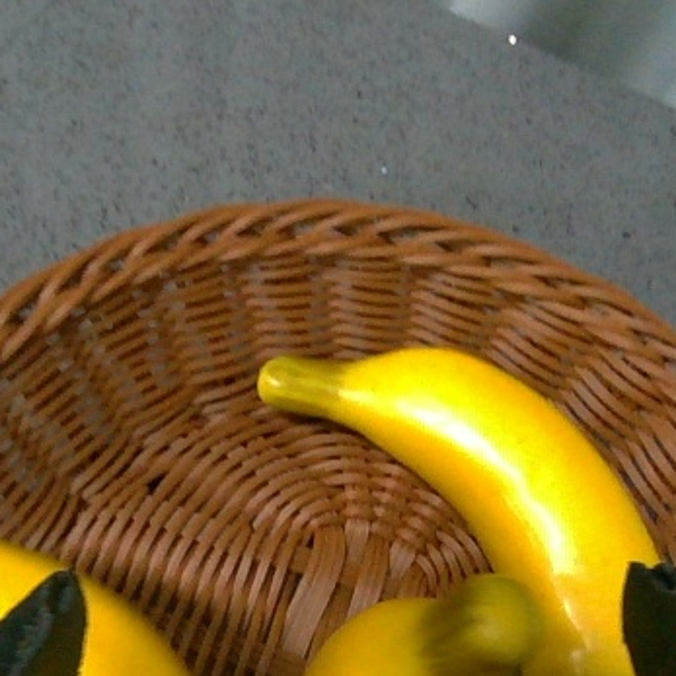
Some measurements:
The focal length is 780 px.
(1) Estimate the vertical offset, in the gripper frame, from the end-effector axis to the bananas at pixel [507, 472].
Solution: 0.047m down
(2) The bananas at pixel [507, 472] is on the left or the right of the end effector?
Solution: right
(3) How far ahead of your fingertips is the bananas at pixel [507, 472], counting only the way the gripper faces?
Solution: ~0.095m
